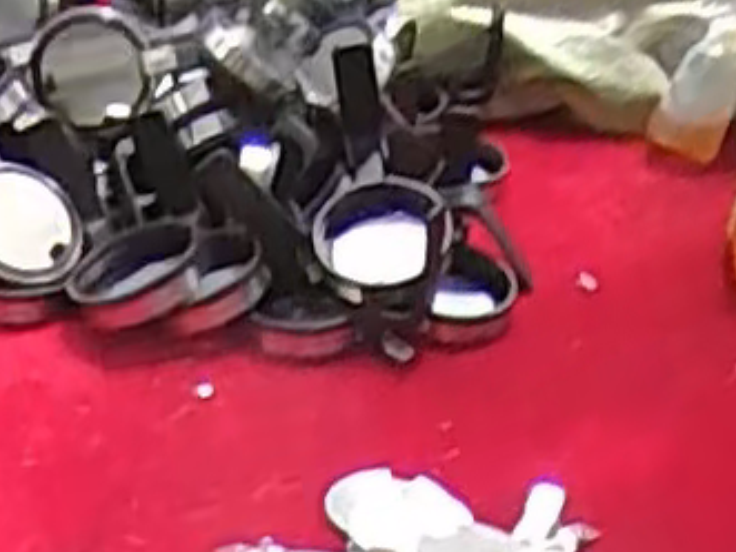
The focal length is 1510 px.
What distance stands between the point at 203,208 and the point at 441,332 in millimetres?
148

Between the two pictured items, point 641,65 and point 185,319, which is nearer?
point 185,319

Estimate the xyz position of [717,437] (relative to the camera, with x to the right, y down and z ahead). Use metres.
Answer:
(0.172, 0.079, 0.739)

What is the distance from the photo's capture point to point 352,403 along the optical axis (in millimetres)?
741

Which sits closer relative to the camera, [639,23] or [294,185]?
[294,185]

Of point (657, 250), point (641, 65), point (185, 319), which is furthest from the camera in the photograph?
point (641, 65)

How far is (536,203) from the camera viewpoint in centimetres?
94.8

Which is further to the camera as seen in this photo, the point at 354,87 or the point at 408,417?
the point at 354,87

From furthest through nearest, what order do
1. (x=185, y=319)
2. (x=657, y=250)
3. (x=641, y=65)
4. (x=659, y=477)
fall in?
(x=641, y=65)
(x=657, y=250)
(x=185, y=319)
(x=659, y=477)

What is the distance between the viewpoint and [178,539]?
0.65 metres

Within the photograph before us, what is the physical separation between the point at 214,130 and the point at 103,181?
74mm

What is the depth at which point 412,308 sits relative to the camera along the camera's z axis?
800mm

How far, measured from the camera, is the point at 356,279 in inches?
32.23

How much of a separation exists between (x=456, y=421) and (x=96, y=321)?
0.19 m

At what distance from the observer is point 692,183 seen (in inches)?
39.27

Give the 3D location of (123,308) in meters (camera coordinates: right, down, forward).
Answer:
(-0.125, 0.016, 0.785)

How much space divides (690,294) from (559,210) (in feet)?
0.37

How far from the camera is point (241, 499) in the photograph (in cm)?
67.7

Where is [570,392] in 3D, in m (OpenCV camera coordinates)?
(0.104, 0.060, 0.773)

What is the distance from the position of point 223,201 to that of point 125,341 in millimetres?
99

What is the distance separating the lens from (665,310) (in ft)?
2.83

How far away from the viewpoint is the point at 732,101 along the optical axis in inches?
39.94

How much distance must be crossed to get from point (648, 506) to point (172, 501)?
0.22m
